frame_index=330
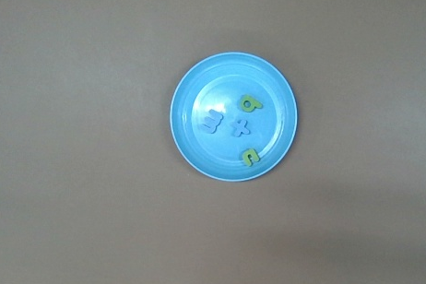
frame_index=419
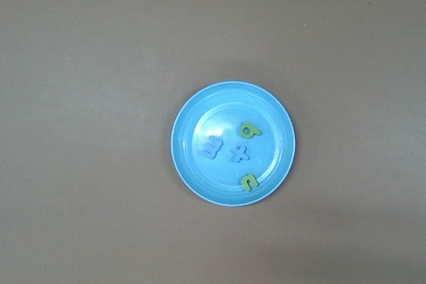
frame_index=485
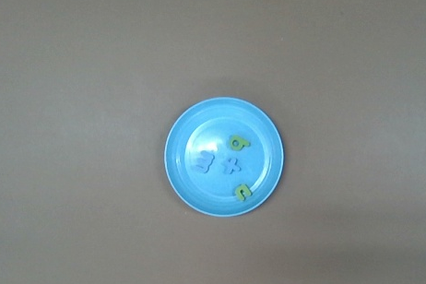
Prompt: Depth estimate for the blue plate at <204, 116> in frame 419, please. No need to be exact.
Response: 58 cm from the camera.

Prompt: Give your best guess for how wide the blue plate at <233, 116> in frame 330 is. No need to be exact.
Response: I'd say 20 cm.

